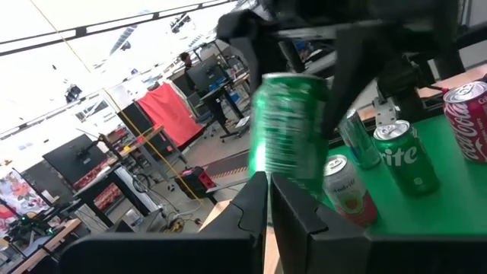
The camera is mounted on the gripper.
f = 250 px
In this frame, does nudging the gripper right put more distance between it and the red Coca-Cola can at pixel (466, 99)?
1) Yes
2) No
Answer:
2) No
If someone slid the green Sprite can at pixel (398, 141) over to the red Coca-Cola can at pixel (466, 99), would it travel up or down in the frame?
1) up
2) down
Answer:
1) up
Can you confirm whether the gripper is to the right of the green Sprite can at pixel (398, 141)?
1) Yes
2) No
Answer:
2) No
